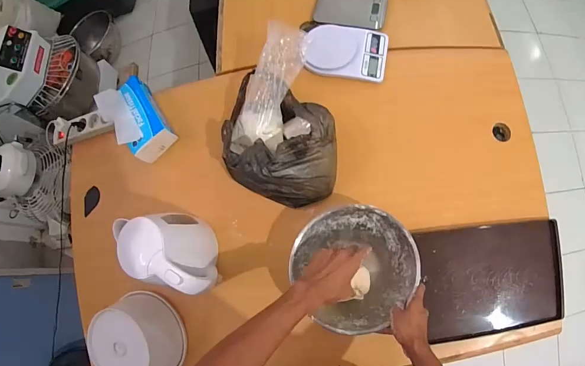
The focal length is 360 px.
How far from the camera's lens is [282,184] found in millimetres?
705

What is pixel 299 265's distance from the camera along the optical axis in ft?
2.215

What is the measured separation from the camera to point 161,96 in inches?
35.52

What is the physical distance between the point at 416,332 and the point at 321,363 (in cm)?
25.3

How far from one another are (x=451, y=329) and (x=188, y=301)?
580 mm

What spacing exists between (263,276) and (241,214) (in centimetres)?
13.9

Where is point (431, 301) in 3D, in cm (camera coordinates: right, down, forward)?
(28.4, 24.3, 68.3)

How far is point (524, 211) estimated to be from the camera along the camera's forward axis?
700 millimetres

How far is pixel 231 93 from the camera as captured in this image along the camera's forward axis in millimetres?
866

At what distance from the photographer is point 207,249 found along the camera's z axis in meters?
0.752

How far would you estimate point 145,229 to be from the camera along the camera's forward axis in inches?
23.09

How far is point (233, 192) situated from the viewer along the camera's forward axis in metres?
0.788

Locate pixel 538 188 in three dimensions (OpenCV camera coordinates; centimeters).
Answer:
(56.3, -0.4, 70.3)

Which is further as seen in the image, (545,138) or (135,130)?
(545,138)

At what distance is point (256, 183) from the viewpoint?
2.325 feet

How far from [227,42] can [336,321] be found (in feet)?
2.376

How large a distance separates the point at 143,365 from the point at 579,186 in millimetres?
1842

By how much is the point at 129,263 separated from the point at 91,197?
38.3cm

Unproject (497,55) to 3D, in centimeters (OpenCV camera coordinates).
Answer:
(48.6, -33.8, 76.2)
